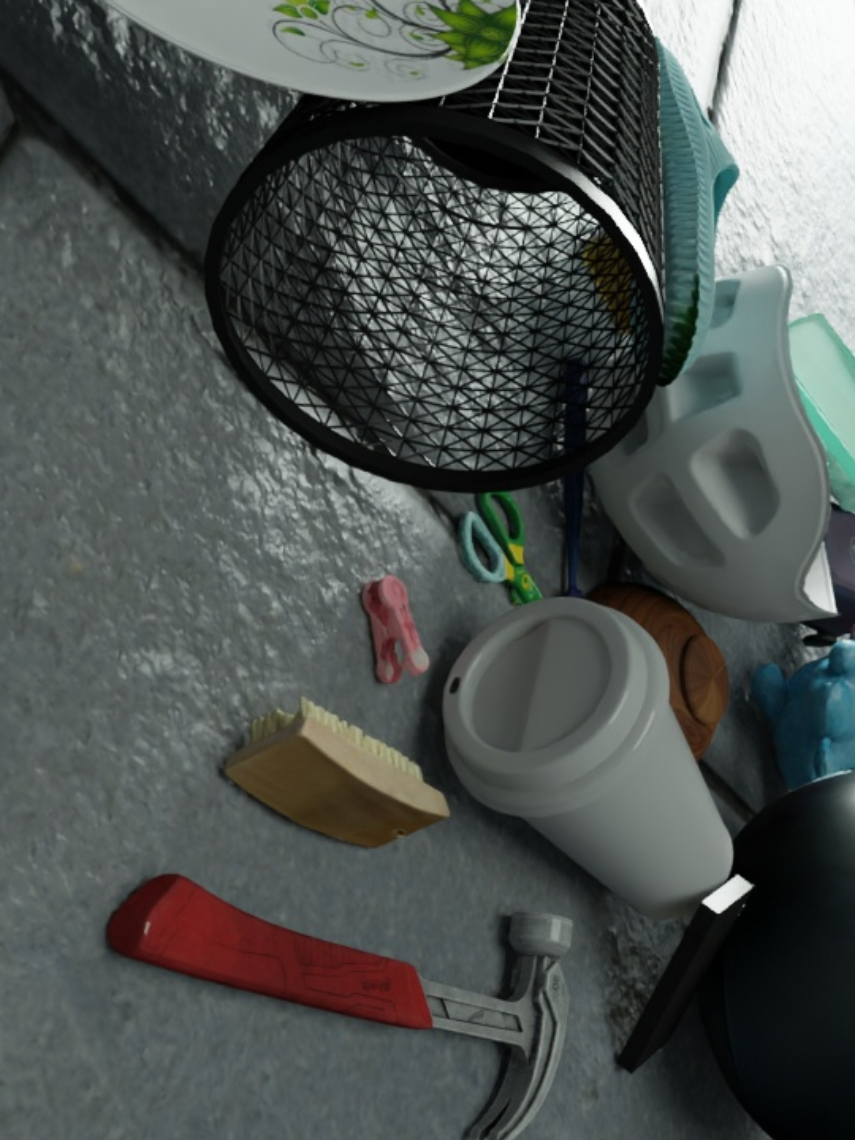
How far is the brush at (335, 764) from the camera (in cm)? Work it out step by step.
Opposite edges: (252, 723), (430, 826)
True size across the line of sight ≈ 10.1 cm
Size in pixels = √((430 − 252)² + (826 − 723)²) = 206 px
Focal length ≈ 1450 px
Distance = focal length × true size / size in pixels = 1450 × 10.1 / 206 = 71.1 cm
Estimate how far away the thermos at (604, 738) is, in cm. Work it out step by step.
Opposite edges: (449, 669), (732, 861)
True size across the line of sight ≈ 20.2 cm
Size in pixels = √((732 − 449)² + (861 − 669)²) = 342 px
Distance = focal length × true size / size in pixels = 1450 × 20.2 / 342 = 85.6 cm
